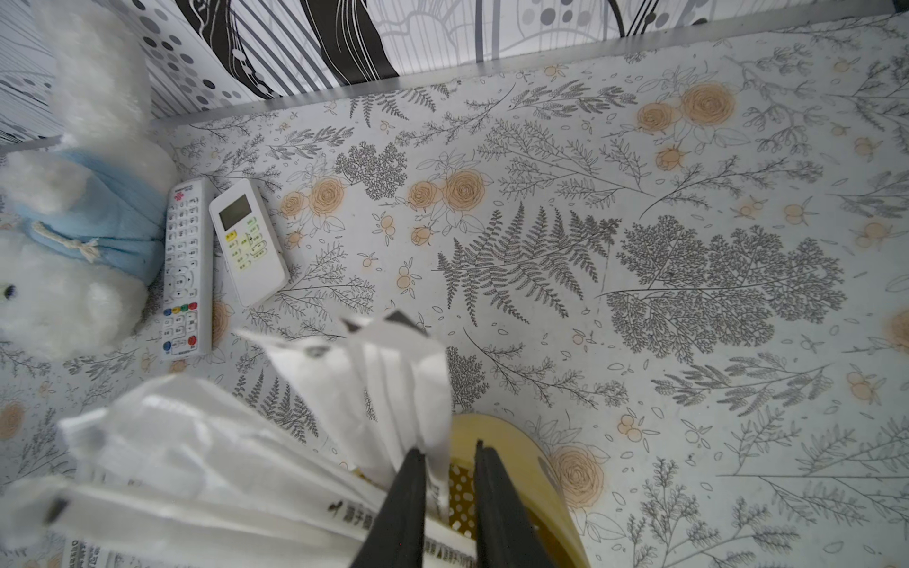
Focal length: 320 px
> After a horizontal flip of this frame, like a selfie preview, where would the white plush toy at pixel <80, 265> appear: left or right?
right
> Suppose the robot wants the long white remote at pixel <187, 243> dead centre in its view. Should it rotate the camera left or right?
left
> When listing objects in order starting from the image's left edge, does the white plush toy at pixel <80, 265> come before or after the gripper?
before
